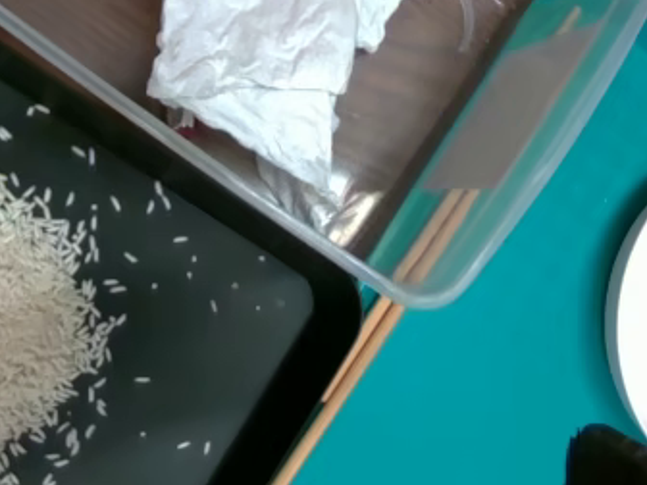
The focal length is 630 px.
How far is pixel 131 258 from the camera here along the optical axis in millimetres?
274

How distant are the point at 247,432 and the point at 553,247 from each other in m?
0.182

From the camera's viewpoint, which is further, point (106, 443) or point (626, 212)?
point (626, 212)

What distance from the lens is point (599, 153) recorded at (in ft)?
1.123

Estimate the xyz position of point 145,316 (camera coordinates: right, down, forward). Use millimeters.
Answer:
(-80, 33, 276)

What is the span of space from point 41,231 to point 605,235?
28.4 cm

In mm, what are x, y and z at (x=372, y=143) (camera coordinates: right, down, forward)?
(23, -48, 306)

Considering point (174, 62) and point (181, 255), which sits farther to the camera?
point (181, 255)

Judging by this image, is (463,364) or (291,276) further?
(463,364)

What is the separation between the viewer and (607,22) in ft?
0.771

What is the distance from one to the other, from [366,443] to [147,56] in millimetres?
211

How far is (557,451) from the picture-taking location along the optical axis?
1.112ft

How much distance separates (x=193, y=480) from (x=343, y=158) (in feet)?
0.544

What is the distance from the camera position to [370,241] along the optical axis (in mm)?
298

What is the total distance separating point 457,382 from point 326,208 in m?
0.127

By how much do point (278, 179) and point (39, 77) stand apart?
113 millimetres

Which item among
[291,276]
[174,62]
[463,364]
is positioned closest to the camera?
[174,62]

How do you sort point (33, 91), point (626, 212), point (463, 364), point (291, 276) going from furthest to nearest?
point (626, 212), point (463, 364), point (291, 276), point (33, 91)

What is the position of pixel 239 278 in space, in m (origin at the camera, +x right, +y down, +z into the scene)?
(-0.039, 0.016, 0.288)

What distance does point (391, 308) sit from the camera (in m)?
0.306

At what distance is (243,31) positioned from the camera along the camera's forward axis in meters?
0.227

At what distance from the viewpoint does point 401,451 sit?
1.032 ft

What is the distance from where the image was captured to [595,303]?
0.343 m
